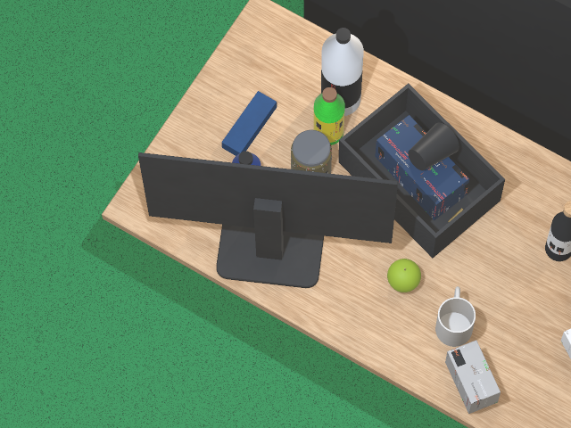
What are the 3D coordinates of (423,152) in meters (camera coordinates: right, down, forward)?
(0.290, -0.128, 4.489)

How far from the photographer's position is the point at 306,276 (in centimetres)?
453.1

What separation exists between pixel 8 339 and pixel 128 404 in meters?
0.351

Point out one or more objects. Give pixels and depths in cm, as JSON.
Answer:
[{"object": "box", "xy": [472, 376], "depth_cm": 437.8}]

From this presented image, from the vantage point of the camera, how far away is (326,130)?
4.583 m

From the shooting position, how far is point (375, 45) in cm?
526.1

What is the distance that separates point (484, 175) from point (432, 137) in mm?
147

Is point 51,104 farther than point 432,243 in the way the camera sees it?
Yes

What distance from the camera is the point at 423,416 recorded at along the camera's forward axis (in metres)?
5.265

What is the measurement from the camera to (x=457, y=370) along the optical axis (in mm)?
4383

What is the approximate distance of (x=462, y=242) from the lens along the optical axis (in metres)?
4.568

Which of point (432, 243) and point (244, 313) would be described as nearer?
point (432, 243)

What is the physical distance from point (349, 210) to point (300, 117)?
43.3 centimetres

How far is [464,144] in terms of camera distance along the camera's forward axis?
452.9 cm

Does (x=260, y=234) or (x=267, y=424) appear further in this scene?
(x=267, y=424)

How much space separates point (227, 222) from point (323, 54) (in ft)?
1.331

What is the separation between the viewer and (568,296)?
14.828 ft

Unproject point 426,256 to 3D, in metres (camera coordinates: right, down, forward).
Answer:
(0.300, 0.090, 4.556)
